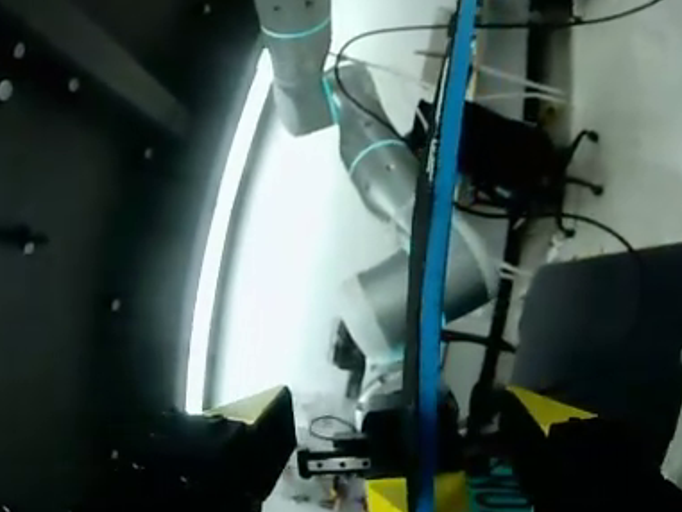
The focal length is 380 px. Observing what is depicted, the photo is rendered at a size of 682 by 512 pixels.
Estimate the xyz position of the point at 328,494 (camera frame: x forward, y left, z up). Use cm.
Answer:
(300.1, 19.3, -220.0)

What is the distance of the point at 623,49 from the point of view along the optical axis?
145.8cm

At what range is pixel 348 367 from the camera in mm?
2725

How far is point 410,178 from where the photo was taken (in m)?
0.450

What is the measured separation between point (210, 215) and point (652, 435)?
9.328 ft

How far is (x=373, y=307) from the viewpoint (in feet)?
1.260

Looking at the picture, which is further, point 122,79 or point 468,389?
point 468,389

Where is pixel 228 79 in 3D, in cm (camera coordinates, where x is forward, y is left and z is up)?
(316.2, 110.4, 162.1)

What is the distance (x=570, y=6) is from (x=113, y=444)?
5518mm

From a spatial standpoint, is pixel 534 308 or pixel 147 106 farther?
pixel 147 106

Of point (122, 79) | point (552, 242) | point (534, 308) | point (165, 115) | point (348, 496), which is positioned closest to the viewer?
point (534, 308)

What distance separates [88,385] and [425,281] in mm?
3413

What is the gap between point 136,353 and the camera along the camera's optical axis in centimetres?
306.4

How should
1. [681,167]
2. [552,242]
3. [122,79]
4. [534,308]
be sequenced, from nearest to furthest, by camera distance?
[534,308], [681,167], [122,79], [552,242]

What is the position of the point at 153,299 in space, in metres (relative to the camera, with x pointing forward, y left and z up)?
(3.186, 1.755, -0.402)

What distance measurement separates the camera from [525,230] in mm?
2793

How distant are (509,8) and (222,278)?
381.0cm

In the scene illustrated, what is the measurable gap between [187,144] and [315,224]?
141.5cm

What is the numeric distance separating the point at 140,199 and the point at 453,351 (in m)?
2.985

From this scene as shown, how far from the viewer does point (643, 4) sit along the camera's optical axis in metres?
1.189

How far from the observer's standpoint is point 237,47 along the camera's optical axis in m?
3.193

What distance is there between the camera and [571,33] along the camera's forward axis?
2.173m

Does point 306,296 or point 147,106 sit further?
point 306,296
